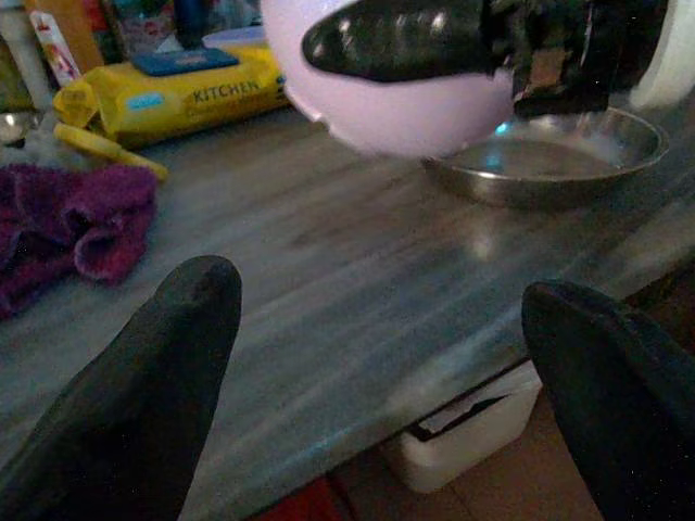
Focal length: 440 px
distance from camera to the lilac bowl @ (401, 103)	16.8 cm
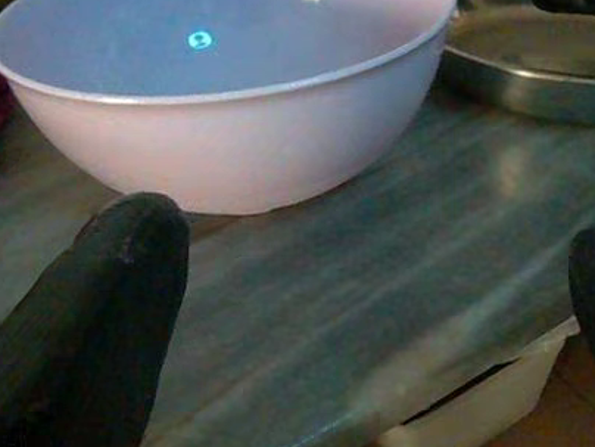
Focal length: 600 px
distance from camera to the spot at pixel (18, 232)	21.0 cm
